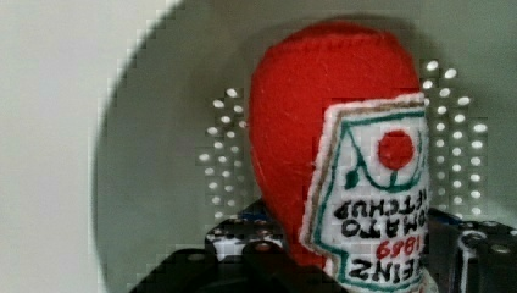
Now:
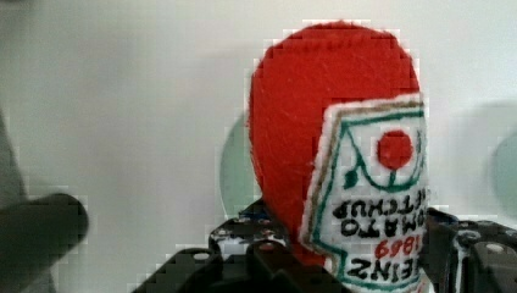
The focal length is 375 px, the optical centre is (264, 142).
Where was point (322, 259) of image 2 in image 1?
moved
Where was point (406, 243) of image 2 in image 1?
moved
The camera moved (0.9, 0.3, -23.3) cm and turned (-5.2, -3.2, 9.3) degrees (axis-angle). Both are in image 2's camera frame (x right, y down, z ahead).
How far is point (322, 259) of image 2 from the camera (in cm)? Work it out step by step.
Match in image 1: it moved, so can't triangulate
Depth by eye ≈ 12.8 cm
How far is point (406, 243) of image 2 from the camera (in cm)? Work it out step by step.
Match in image 1: it moved, so can't triangulate
Depth by eye ≈ 13.1 cm
